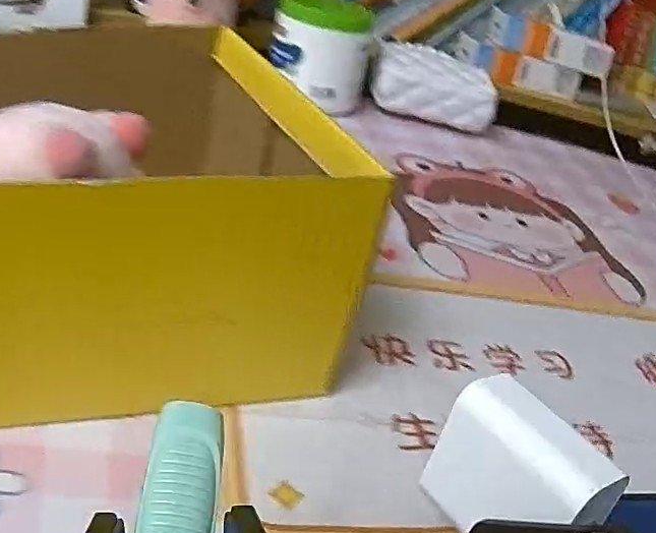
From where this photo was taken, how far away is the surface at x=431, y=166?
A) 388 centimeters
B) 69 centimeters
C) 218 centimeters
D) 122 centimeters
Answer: B
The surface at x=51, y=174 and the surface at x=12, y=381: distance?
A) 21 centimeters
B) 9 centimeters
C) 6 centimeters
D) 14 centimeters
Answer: B
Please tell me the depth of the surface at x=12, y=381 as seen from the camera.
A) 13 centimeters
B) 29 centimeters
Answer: B
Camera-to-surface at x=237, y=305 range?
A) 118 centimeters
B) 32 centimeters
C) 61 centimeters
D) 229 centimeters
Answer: B
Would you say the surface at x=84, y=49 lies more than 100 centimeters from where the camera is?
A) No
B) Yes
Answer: A
